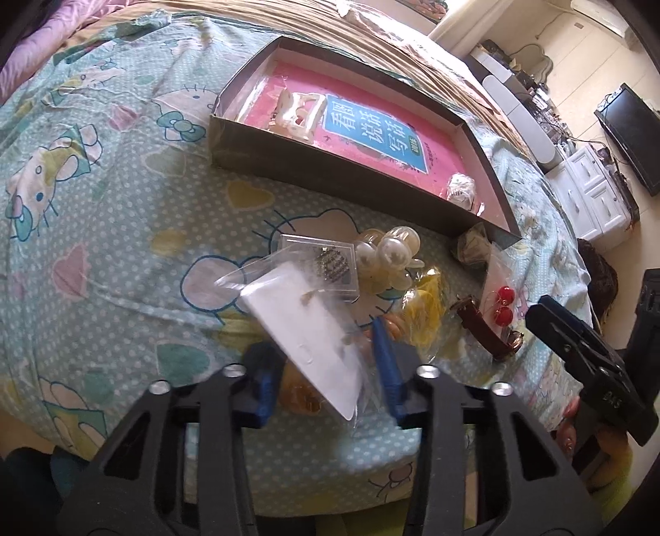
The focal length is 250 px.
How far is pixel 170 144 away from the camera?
0.139 metres

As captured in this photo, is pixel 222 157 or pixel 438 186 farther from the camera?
pixel 438 186

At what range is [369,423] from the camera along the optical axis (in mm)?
123

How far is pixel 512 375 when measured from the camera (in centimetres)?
18.0

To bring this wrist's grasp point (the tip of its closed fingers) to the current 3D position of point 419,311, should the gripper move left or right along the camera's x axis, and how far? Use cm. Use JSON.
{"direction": "right", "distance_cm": 5.3}

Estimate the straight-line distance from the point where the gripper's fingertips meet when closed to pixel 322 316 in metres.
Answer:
0.027

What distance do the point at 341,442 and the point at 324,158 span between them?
0.537ft

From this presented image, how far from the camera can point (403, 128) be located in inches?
10.59

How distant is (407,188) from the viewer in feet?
0.533

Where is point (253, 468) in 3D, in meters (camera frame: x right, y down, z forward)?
(-0.037, 0.100, 0.089)

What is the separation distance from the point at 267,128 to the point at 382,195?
0.103m

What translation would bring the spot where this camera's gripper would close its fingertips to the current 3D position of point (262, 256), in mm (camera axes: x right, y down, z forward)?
(-37, -39, 8)

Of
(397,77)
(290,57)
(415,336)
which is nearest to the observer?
(415,336)

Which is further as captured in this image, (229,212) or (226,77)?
(226,77)

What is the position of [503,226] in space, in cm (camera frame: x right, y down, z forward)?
(20.2, -4.2, 24.2)

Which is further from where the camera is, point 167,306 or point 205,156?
point 205,156

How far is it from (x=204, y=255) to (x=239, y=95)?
0.140 meters

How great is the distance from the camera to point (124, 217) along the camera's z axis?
11.1 cm

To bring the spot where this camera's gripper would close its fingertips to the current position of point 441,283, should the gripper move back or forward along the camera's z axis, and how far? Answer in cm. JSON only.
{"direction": "forward", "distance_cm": 3.6}

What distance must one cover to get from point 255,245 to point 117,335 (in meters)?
0.093

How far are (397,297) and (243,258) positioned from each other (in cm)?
10.1

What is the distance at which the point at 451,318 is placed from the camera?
174mm

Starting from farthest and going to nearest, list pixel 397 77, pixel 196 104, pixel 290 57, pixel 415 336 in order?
pixel 397 77
pixel 290 57
pixel 196 104
pixel 415 336

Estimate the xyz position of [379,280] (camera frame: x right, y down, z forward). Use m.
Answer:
(0.029, 0.010, 0.147)

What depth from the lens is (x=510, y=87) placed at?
1315mm

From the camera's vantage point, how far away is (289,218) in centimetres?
15.7

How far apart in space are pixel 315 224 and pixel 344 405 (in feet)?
0.363
